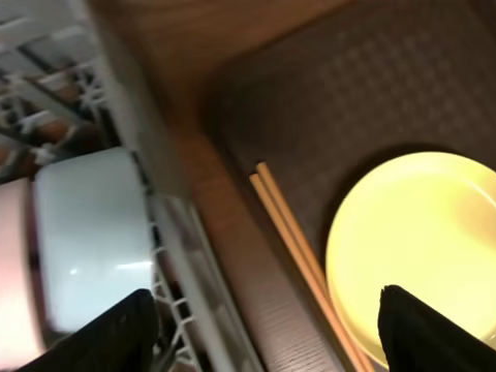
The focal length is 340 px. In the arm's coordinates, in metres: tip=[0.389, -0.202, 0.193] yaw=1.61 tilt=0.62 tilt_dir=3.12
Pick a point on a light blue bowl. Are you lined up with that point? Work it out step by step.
Light blue bowl: at (93, 239)
Where the gripper would land, going straight down: (250, 262)
Error right in the picture: about -0.081 m
Error up in the picture: about 0.018 m
Picture right, in the arm's axes = (cos(yaw), sin(yaw)) = (cos(1.61), sin(1.61)) = (-0.039, 0.999)
Picture up, in the arm's axes = (-sin(yaw), cos(yaw)) = (-0.999, -0.039)
Move = error right * picture right + error up * picture up = -0.081 * (-0.039, 0.999) + 0.018 * (-0.999, -0.039) = (-0.015, -0.082) m
Target = tip + move = (0.389, -0.202) + (-0.015, -0.082) = (0.374, -0.284) m
Distance to move = sqrt((-0.015)^2 + (-0.082)^2) = 0.083 m
Lined up (within 0.02 m)? 0.083 >= 0.02, so no
